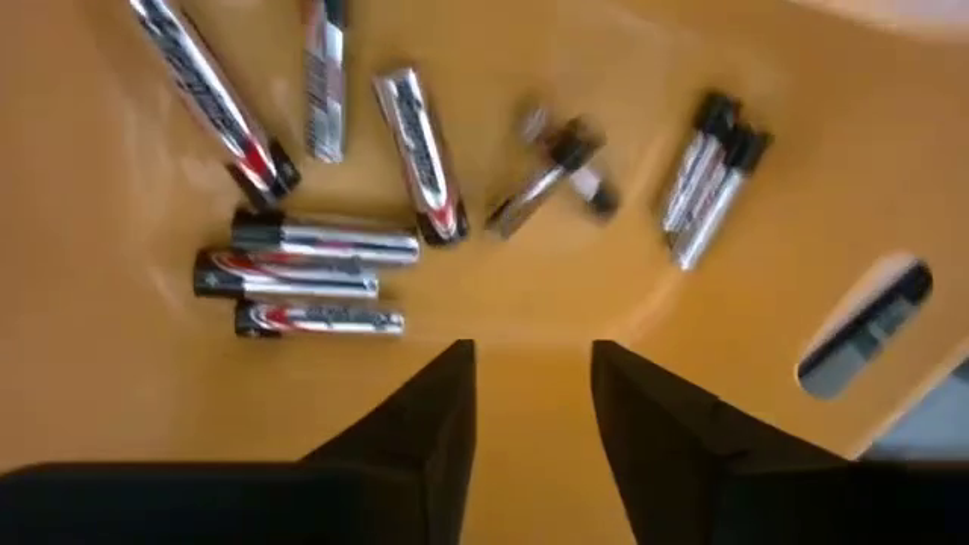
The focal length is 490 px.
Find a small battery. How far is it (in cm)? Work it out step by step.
Pixel: (267, 320)
Opposite edges: (235, 318), (403, 318)
Size in the image = 403 - 235 = 168 px
Actual size ≈ 4.8 cm
Distance = focal length · actual size / size in the image = 490 · 4.8 / 168 = 14.0 cm
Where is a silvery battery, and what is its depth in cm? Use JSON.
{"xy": [327, 112], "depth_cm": 12.1}
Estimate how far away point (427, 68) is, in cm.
12.2
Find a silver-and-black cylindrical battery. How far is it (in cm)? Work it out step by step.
Pixel: (233, 274)
Opposite edges: (194, 273), (376, 275)
Size in the image = √((376 - 194)² + (275 - 273)²) = 182 px
Actual size ≈ 4.7 cm
Distance = focal length · actual size / size in the image = 490 · 4.7 / 182 = 12.7 cm
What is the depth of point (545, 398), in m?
0.175
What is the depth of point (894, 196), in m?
0.121
